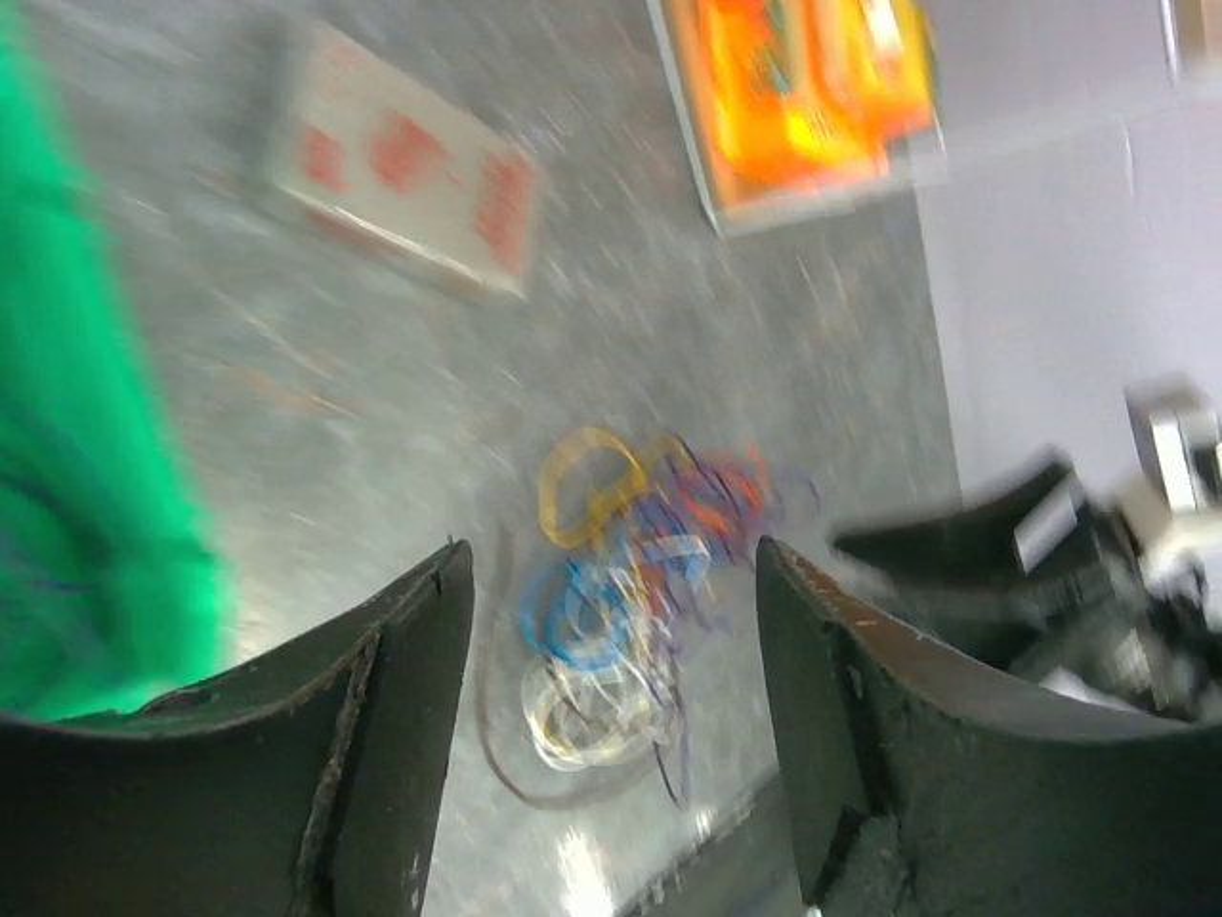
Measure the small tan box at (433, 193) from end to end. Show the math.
True size ≈ 11.2 cm
Edge pixels: (286, 99), (530, 256)
Size in the image = √((530 - 286)² + (256 - 99)²) = 290 px
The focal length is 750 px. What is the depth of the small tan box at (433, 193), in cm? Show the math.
Depth = focal length × true size / size in the image = 750 × 11.2 / 290 = 29.0 cm
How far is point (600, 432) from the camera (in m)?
0.401
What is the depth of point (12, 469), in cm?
22.2
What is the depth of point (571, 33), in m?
0.400
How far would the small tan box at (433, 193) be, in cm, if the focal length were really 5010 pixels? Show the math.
Depth = focal length × true size / size in the image = 5010 × 11.2 / 290 = 193.5 cm
